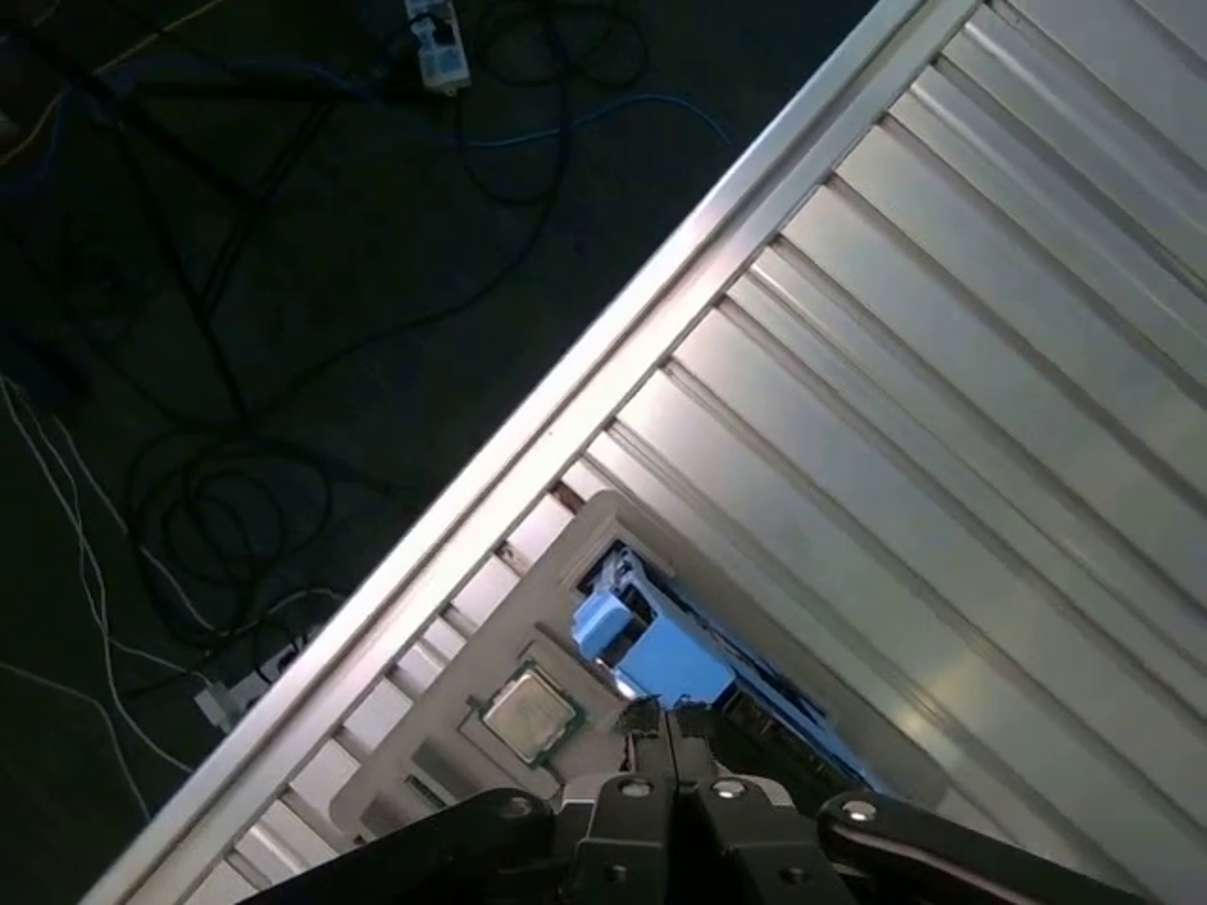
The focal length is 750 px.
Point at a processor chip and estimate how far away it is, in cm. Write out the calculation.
Pixel: (530, 709)
Opposite edges: (502, 686), (560, 742)
Size in the image = sqrt((560 - 502)^2 + (742 - 686)^2) = 81 px
Actual size ≈ 3.7 cm
Distance = focal length * actual size / size in the image = 750 * 3.7 / 81 = 34.3 cm
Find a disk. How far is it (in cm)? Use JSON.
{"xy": [651, 651], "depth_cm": 19.9}
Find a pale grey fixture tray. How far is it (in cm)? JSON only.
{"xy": [444, 764], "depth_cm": 34.0}
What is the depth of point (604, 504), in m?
0.351
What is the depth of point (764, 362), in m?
0.357
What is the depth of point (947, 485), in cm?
35.4
